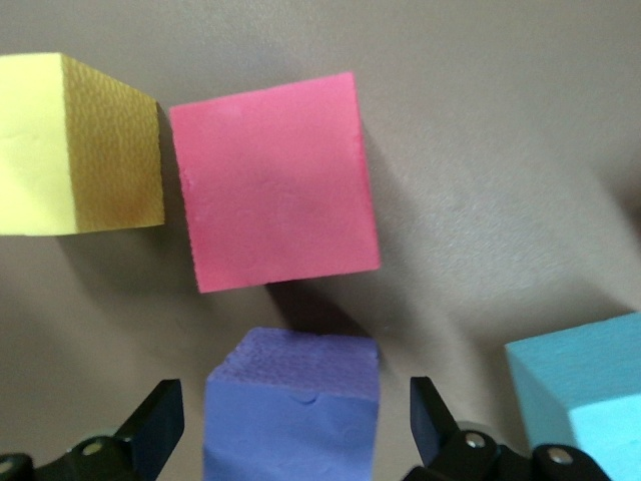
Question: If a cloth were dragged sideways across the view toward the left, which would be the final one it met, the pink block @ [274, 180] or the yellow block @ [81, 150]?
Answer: the yellow block

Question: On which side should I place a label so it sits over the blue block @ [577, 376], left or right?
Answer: right

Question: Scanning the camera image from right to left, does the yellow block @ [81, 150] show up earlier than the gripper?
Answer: no

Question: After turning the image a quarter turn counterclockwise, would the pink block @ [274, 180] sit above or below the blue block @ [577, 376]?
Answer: below

